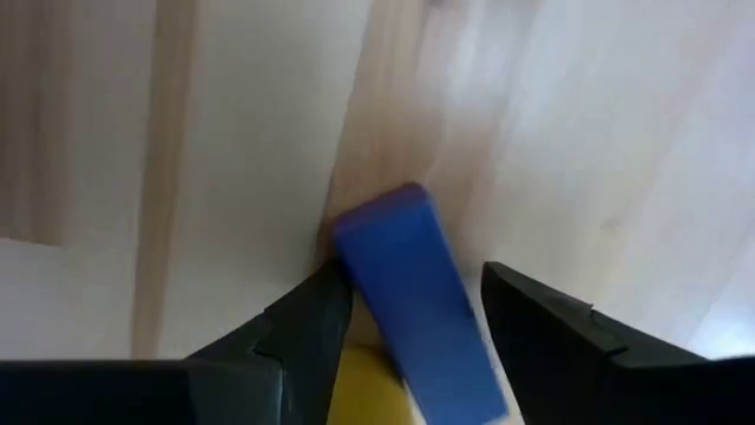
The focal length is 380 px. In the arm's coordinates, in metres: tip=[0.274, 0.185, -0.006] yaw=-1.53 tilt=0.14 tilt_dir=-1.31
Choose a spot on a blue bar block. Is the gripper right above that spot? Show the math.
Blue bar block: at (392, 246)
Going straight down, the gripper lands at: (421, 279)
Offset right in the image: about -0.011 m
Offset up in the image: about 0.018 m
Image right, in the arm's axes = (cos(yaw), sin(yaw)) = (cos(-1.53), sin(-1.53)) = (0.041, -0.999)
Image up, in the arm's axes = (-sin(yaw), cos(yaw)) = (0.999, 0.041)
Move = offset right * image right + offset up * image up = -0.011 * (0.041, -0.999) + 0.018 * (0.999, 0.041) = (0.018, 0.012) m
Target = tip + move = (0.274, 0.185) + (0.018, 0.012) = (0.292, 0.197) m
Distance to move = sqrt(0.018^2 + 0.012^2) = 0.022 m
Lined up (within 0.02 m)? 0.022 >= 0.02, so no
